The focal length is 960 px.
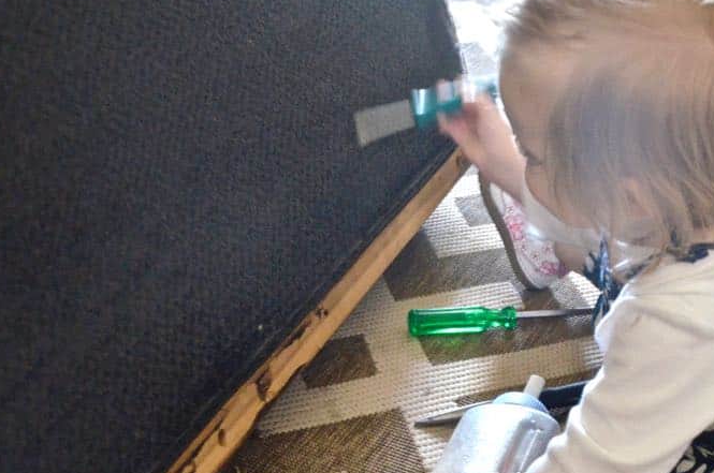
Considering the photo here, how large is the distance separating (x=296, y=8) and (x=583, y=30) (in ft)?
0.86

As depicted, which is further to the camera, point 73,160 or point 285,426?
point 285,426

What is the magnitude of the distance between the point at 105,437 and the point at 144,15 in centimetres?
27

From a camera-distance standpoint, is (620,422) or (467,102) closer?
(620,422)

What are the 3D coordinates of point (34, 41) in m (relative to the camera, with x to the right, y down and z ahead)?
(-0.18, -0.11, 0.57)

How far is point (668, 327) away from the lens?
0.61 meters

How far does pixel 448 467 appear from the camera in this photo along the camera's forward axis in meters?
0.75

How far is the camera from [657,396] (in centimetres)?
61

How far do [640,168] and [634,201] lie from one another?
24 mm

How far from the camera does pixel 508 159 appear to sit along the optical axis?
0.84 metres

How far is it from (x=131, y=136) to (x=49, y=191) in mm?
73

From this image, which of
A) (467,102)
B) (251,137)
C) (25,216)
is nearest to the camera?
(25,216)

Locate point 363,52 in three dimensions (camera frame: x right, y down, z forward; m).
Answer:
(0.01, -0.16, 0.83)

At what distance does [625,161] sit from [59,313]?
35cm

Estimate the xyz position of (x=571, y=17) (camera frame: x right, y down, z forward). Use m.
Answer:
(0.13, -0.13, 0.59)

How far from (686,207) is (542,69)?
0.41 ft

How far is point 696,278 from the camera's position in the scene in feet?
1.99

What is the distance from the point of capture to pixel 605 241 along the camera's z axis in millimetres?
703

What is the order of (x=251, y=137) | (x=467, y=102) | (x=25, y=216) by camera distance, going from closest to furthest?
(x=25, y=216), (x=251, y=137), (x=467, y=102)

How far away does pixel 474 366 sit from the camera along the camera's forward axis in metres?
0.89

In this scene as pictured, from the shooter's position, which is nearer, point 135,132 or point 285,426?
point 135,132

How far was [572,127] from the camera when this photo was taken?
59 cm

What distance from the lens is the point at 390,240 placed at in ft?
2.94
